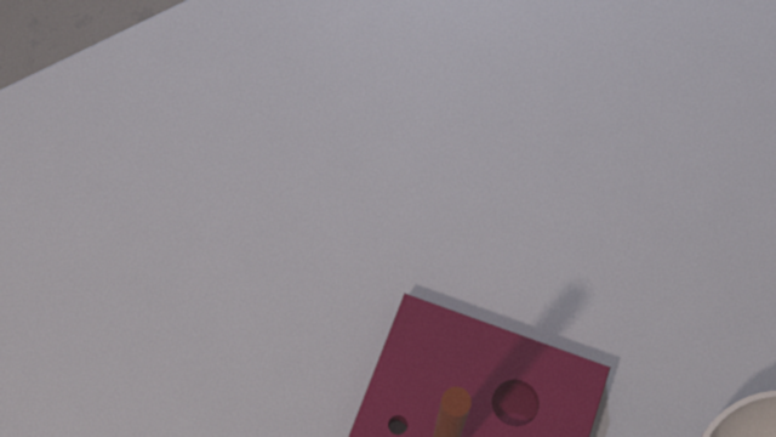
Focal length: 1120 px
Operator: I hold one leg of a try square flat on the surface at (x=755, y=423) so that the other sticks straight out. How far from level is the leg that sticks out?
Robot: About 30 degrees
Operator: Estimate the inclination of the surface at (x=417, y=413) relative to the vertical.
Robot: About 90 degrees
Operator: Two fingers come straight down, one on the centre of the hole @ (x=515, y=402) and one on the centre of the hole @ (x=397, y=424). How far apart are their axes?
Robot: About 0.04 meters
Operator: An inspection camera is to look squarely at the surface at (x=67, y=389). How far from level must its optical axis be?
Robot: About 90 degrees
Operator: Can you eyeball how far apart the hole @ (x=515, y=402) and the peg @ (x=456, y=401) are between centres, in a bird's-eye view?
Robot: About 0.03 meters
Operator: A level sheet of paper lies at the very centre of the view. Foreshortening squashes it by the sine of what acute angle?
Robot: About 68 degrees
